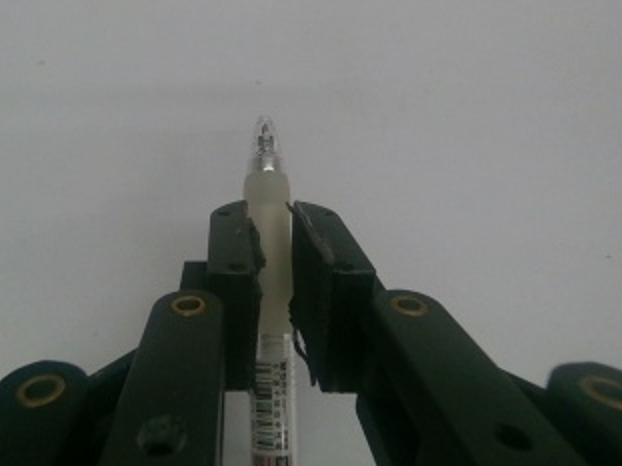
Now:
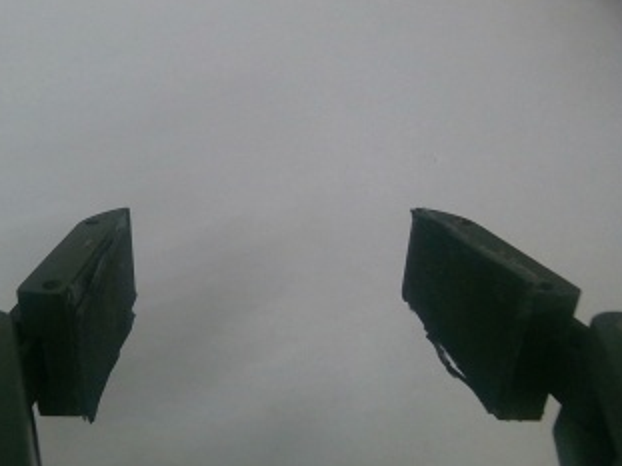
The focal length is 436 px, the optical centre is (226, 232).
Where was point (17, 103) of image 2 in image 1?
[493, 130]
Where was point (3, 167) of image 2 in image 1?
[491, 188]
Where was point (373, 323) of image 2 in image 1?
out of view
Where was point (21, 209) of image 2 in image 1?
[512, 232]
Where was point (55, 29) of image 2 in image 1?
[514, 64]
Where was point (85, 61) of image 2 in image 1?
[547, 102]
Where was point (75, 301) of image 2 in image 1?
on the gripper
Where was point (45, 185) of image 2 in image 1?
[530, 215]
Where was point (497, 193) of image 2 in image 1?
out of view
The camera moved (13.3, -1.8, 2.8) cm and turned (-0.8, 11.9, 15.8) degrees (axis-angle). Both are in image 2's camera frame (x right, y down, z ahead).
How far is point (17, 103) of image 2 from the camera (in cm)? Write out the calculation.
Match in image 1: (493, 130)
Lens distortion: small
Corrected for the turn = (493, 130) rotated by (0.8, -11.9, -15.8) degrees = (349, 82)
Parallax in x = 349 - 17 = 332 px
Pixels from centre = 349 - 226 = 123 px
Depth = (focal length * move right - pixels from centre * move ahead) / parallax = (436 * 13.3 - 123 * 2.8) / 332 = (5798.8 - 344.4) / 332 = 5454.4 / 332 = 16.4 cm
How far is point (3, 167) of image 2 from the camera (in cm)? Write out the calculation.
Match in image 1: (491, 188)
Lens distortion: small
Corrected for the turn = (491, 188) rotated by (0.8, -11.9, -15.8) degrees = (361, 134)
Parallax in x = 361 - 3 = 358 px
Pixels from centre = 361 - 226 = 135 px
Depth = (focal length * move right - pixels from centre * move ahead) / parallax = (436 * 13.3 - 135 * 2.8) / 358 = (5798.8 - 378) / 358 = 5420.8 / 358 = 15.1 cm
